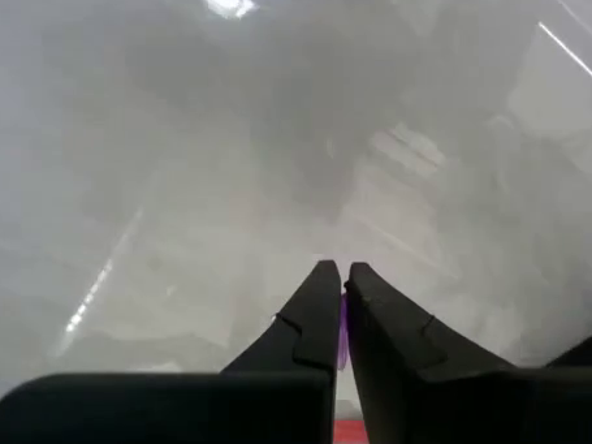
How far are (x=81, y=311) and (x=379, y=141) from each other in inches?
4.59

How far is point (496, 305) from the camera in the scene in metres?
0.146

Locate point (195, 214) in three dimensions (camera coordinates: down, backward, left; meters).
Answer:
(-0.002, -0.125, 0.029)

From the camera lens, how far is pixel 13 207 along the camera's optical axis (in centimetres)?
12.5

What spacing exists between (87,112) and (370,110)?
7.1 cm

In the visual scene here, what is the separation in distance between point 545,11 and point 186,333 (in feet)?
0.476

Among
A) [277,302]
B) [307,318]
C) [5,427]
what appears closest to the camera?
[5,427]

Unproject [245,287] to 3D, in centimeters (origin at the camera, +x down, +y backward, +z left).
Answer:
(2.1, -14.1, 1.7)

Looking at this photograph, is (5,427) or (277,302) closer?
(5,427)

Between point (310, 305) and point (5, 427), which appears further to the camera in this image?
point (310, 305)

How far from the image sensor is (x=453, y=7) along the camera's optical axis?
3.60 inches

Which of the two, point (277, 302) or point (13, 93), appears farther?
point (277, 302)

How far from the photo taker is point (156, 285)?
14.2 cm

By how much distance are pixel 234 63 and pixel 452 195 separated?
70mm

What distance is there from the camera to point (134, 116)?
0.353ft

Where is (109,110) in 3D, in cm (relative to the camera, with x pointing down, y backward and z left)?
(-2.8, -10.7, 4.7)

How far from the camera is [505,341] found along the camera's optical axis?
0.514 ft

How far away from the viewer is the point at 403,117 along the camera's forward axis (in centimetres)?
10.7

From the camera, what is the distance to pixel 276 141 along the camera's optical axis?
11.1 cm

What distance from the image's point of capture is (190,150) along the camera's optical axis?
113 millimetres

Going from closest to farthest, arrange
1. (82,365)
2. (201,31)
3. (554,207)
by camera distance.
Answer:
(201,31), (554,207), (82,365)

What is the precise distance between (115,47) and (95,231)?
56 mm

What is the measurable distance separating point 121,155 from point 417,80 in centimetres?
7.9
